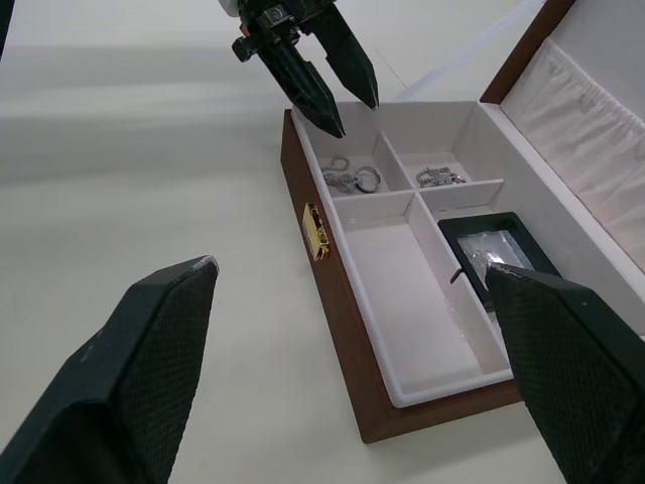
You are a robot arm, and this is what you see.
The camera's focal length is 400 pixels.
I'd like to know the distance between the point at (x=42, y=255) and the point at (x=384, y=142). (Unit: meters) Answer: 0.253 meters.
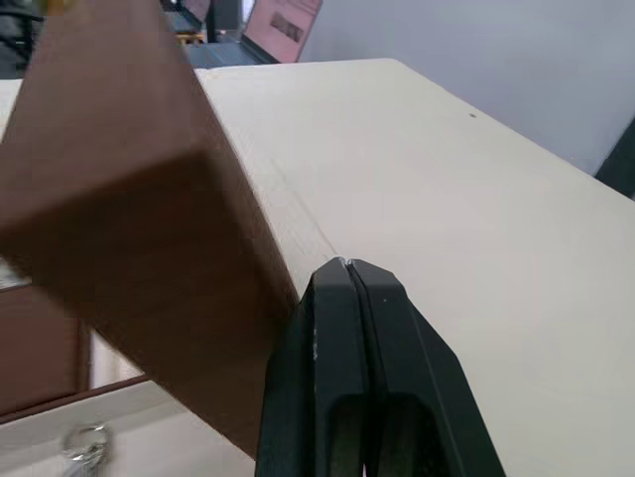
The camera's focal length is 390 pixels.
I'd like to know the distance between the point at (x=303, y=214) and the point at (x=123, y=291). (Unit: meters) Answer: 0.305 meters.
